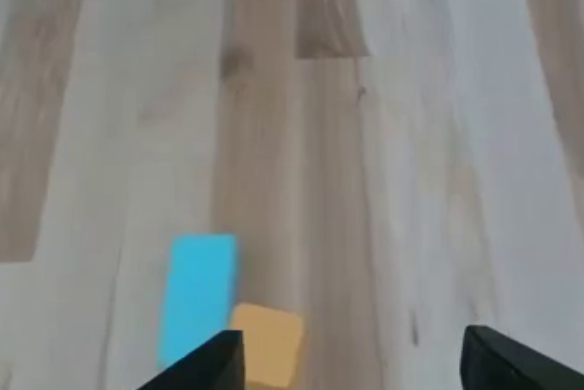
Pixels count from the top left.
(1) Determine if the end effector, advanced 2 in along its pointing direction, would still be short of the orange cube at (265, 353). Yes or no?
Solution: Yes
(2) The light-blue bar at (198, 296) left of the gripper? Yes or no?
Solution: Yes
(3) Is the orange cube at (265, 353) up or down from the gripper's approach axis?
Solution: Down
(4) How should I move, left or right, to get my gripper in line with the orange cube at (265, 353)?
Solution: Left
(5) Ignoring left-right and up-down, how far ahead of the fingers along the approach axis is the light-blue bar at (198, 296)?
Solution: 0.121 m
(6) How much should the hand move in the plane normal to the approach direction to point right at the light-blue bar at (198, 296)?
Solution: Left: 0.055 m, down: 0.043 m
